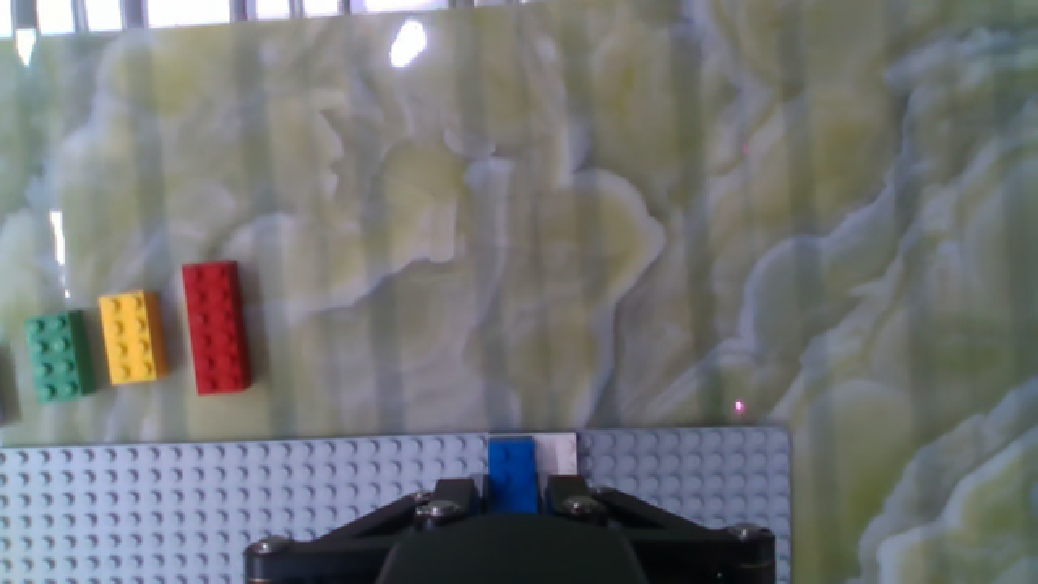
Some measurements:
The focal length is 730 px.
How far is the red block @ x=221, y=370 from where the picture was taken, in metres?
0.262 metres.

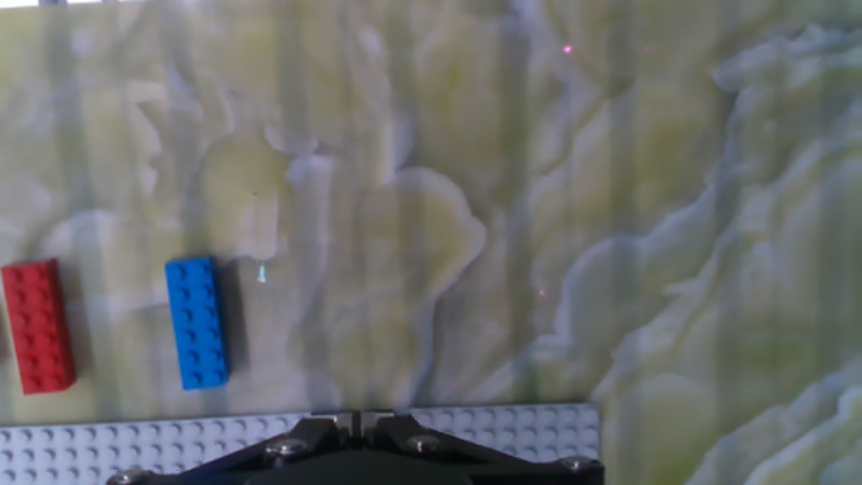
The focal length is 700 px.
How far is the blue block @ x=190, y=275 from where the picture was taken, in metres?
0.253 metres.

